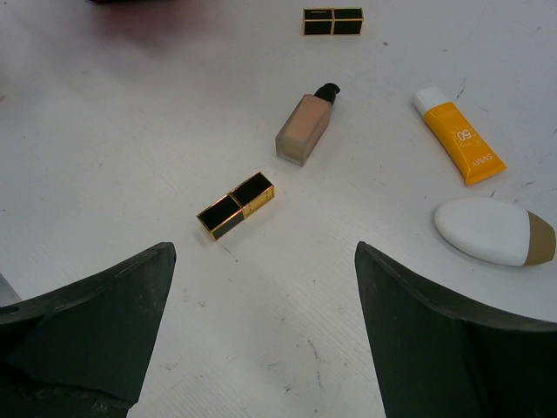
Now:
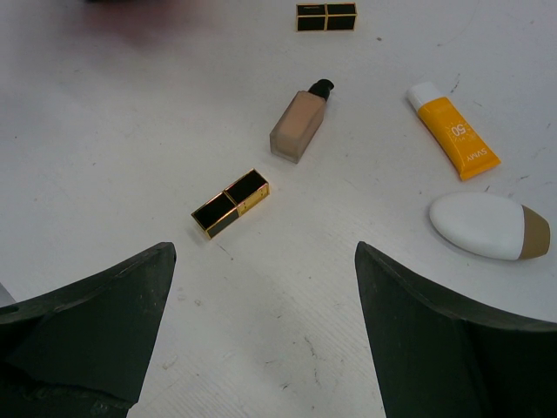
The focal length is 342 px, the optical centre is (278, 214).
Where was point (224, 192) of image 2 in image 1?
[229, 194]
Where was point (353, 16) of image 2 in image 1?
[360, 20]
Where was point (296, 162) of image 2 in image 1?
[301, 165]
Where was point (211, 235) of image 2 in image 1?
[215, 237]
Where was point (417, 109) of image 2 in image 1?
[422, 113]
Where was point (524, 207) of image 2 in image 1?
[529, 213]
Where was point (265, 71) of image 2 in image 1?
[272, 75]
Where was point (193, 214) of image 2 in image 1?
[199, 216]
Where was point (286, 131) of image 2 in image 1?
[292, 135]
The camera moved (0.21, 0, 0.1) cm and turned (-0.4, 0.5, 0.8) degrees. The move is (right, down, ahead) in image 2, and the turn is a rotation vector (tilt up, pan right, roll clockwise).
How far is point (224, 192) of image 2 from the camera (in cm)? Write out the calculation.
Match in image 1: (229, 194)
Lens distortion: small
With the camera's turn undone = (229, 194) rotated by (0.4, -0.5, -0.8) degrees = (226, 192)
Parallax in x = 226 - 224 = 2 px, too small to triangulate
Depth by eye: about 31.7 cm
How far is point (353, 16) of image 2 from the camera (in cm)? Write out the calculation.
Match in image 1: (360, 20)
Lens distortion: small
With the camera's turn undone = (360, 20) rotated by (0.4, -0.5, -0.8) degrees = (354, 16)
Parallax in x = 354 - 353 = 1 px, too small to triangulate
Depth by eye: about 41.4 cm
